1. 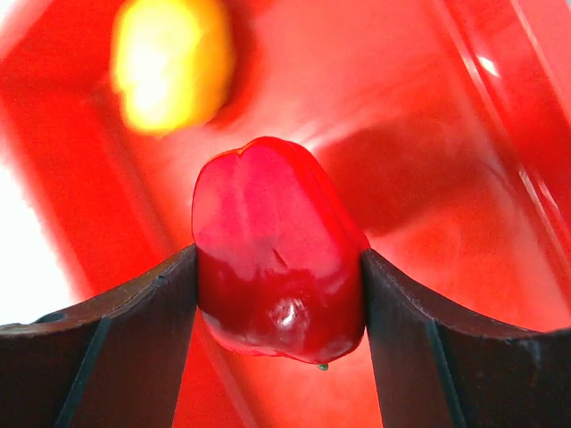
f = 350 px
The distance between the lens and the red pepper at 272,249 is 4.9 inches.
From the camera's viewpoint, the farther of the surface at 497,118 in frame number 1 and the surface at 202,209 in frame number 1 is the surface at 497,118 in frame number 1.
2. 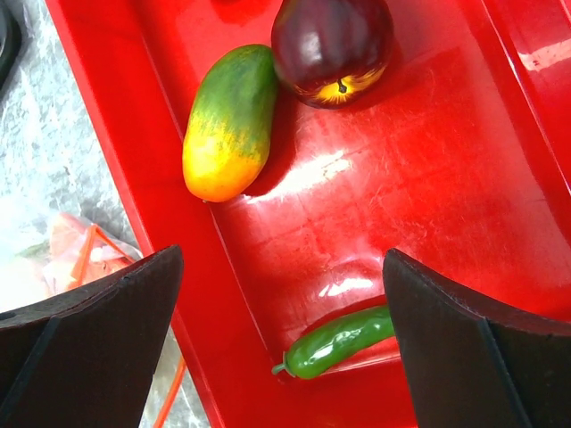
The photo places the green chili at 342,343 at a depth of 10.0 inches.
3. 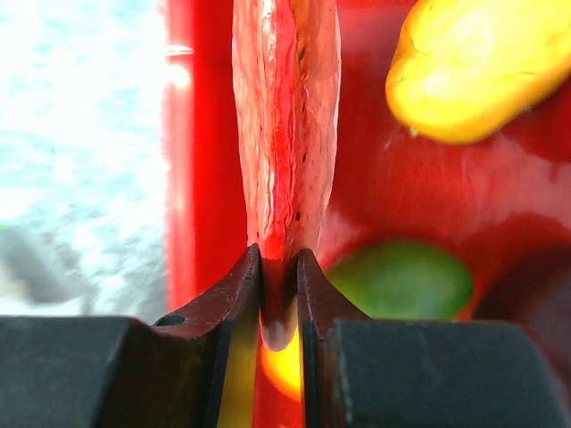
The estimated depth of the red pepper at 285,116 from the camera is 4.2 inches.
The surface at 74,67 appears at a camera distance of 9.6 inches.
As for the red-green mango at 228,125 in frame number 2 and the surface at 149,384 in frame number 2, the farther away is the red-green mango at 228,125 in frame number 2.
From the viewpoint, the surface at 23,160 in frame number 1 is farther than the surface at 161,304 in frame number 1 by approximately 5.1 inches.
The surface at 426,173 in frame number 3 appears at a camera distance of 7.6 inches.
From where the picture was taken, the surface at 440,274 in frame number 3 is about 6.3 inches away.
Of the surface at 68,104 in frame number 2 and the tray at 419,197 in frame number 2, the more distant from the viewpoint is the surface at 68,104 in frame number 2.
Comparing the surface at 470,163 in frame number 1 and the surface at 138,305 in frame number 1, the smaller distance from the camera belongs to the surface at 138,305 in frame number 1.
